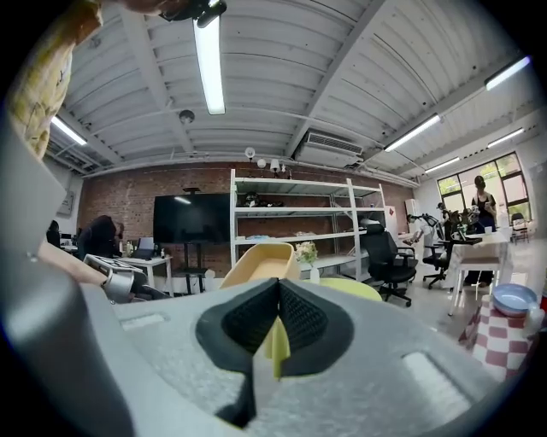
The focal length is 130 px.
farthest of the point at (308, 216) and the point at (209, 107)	The point at (308, 216)
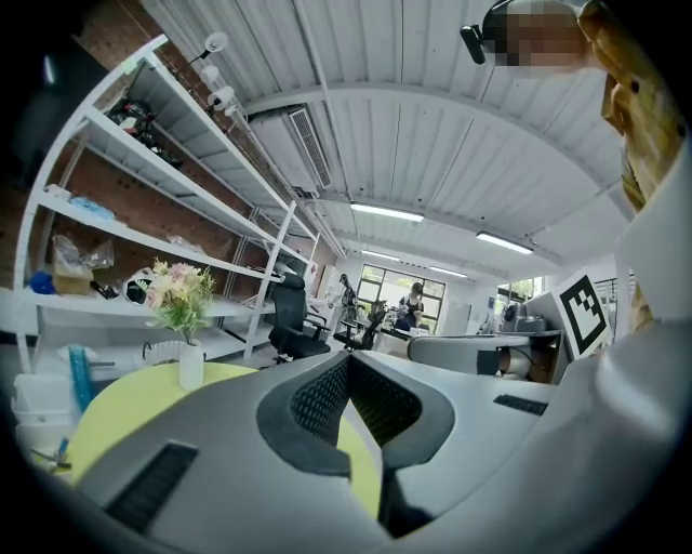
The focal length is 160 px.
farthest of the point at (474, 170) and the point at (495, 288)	The point at (495, 288)
